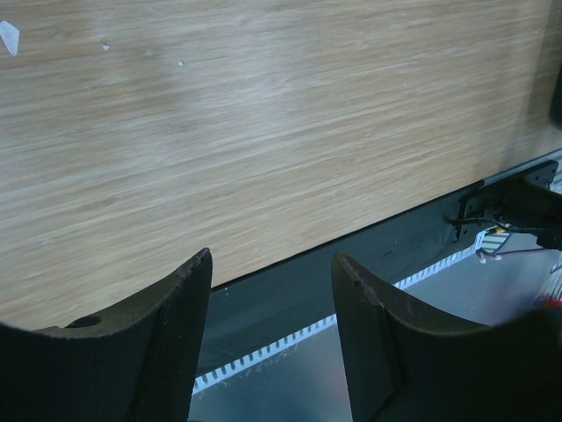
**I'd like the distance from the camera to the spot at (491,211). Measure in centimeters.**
I'd estimate 47.7 cm.

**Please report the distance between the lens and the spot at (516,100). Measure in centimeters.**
41.4 cm, roughly.

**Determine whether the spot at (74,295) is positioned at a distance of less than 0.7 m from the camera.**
yep

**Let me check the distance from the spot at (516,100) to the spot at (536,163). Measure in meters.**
Around 0.140 m, point to point.

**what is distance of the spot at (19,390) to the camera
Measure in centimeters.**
The depth is 4.0 cm.

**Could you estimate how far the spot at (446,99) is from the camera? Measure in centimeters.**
Approximately 35.9 cm.

